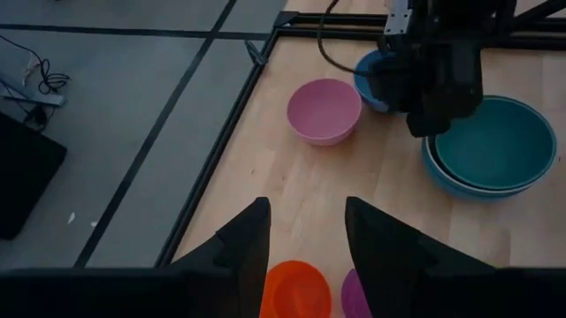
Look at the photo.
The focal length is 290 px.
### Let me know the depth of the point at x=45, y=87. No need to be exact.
Approximately 2.1m.

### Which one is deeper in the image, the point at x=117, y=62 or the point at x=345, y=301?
The point at x=117, y=62.

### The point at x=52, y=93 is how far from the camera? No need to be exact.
It's about 2.1m away.

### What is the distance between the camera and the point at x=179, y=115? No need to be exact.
About 1.7m.

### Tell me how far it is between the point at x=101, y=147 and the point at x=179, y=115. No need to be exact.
Approximately 0.5m.

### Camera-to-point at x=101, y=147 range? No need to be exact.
The point at x=101, y=147 sits about 1.7m away.

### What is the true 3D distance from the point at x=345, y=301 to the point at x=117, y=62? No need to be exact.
roughly 2.4m

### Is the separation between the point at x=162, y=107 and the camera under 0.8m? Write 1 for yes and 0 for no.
0

